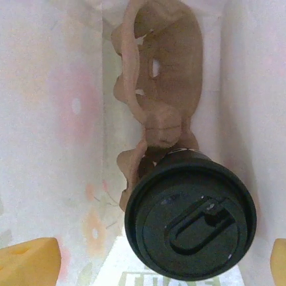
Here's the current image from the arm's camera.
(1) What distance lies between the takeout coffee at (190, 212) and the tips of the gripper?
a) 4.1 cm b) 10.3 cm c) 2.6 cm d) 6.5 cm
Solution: d) 6.5 cm
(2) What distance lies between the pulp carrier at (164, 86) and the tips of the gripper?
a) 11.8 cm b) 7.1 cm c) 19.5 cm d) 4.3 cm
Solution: c) 19.5 cm
